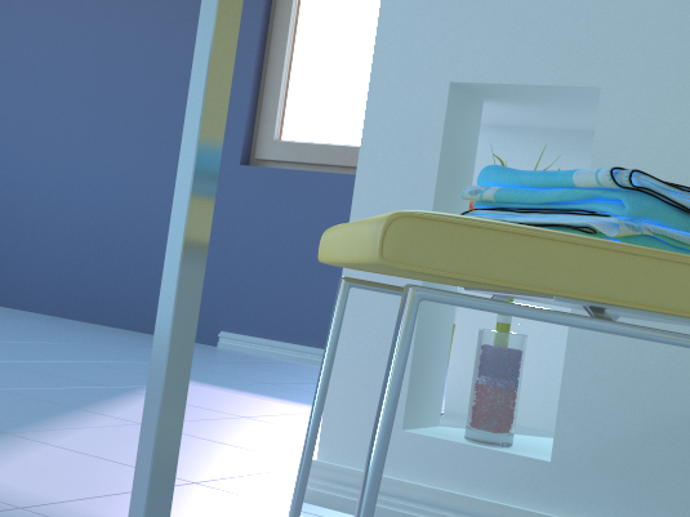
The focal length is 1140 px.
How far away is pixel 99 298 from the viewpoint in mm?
4729

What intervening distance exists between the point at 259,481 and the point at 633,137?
0.76 meters

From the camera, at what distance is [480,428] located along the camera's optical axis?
155 centimetres

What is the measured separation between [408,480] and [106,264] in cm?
333

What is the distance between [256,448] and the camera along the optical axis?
2.08 meters

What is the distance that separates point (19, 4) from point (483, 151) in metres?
3.69

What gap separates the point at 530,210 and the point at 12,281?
14.2 ft

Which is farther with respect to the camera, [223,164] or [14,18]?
[14,18]

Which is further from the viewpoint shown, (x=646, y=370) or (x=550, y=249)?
(x=646, y=370)

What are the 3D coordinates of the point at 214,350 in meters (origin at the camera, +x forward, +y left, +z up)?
(4.25, 0.49, -0.34)

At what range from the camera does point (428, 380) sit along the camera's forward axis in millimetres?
1658

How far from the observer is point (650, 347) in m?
1.44

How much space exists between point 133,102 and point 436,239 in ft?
13.5

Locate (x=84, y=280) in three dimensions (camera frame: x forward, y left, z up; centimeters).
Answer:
(478, 109, -9)

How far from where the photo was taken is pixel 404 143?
64.3 inches

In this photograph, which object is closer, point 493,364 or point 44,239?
point 493,364

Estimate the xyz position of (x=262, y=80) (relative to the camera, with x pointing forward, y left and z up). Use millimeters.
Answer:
(4504, 326, 703)

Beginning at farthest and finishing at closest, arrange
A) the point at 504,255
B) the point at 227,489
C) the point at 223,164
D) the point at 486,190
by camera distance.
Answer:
the point at 223,164, the point at 227,489, the point at 486,190, the point at 504,255

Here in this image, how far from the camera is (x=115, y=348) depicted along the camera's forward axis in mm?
3713

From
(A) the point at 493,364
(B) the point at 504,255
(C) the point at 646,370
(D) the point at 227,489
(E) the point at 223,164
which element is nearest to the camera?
(B) the point at 504,255

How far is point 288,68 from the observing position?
14.6ft

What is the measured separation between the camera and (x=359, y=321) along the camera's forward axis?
164cm

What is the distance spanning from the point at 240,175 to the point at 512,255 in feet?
12.1
